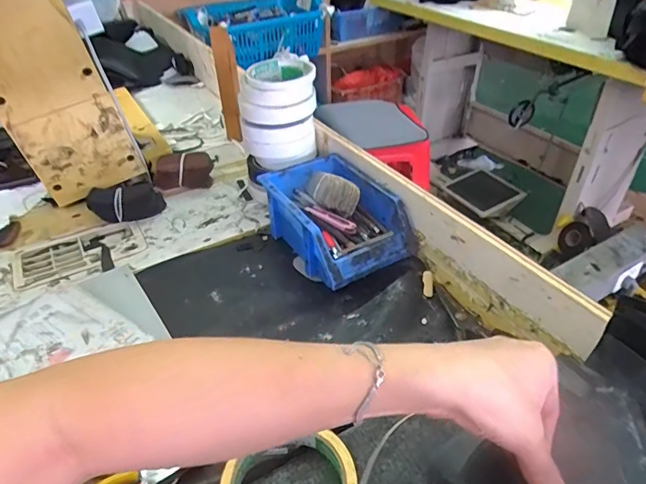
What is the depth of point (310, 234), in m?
0.52
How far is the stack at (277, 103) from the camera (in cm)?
61.4
